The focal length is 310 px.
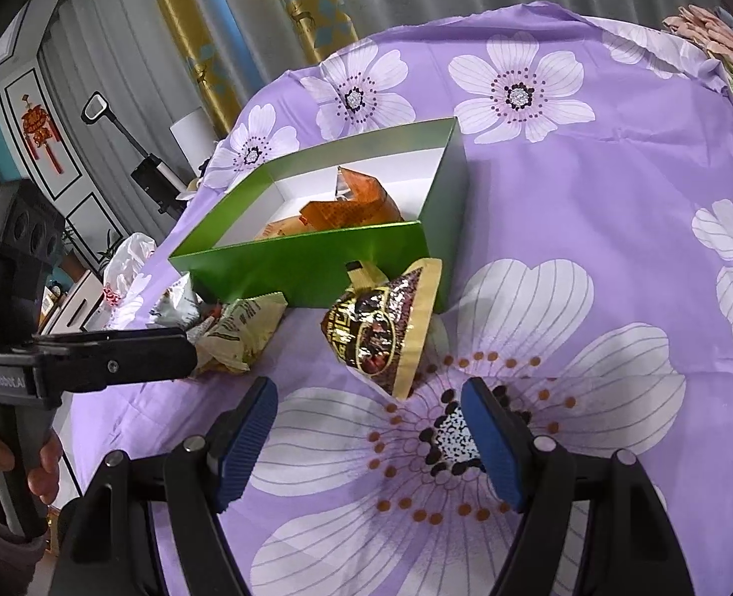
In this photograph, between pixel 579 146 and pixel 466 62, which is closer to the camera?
pixel 579 146

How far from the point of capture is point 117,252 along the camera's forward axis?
688mm

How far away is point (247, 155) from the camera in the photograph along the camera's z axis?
63.9 centimetres

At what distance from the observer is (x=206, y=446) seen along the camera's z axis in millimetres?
71

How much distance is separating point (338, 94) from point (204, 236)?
0.39 meters

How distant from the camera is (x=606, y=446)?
3.82 inches

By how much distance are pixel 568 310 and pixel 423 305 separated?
0.328 ft

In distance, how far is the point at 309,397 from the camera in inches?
7.16

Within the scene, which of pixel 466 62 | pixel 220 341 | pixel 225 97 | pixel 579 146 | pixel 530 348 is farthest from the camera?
pixel 225 97

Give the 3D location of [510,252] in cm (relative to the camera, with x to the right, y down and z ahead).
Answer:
(10.7, -3.4, 20.9)

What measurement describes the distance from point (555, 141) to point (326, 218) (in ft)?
1.05

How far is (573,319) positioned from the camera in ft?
0.50

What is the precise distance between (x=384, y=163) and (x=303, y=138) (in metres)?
0.36

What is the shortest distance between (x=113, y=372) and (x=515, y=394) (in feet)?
0.60

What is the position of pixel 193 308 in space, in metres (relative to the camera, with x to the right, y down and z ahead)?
(-0.170, 0.010, 0.267)

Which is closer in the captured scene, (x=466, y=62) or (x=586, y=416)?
(x=586, y=416)

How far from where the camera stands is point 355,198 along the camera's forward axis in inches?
9.30

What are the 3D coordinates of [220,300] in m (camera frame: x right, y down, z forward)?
(-0.152, 0.002, 0.295)

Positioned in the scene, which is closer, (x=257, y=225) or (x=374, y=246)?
(x=374, y=246)

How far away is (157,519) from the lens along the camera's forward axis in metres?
0.14

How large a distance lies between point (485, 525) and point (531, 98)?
52.8 cm

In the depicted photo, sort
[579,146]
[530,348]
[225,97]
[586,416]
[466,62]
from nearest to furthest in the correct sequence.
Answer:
[586,416]
[530,348]
[579,146]
[466,62]
[225,97]

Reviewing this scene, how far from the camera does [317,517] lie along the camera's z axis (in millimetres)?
124
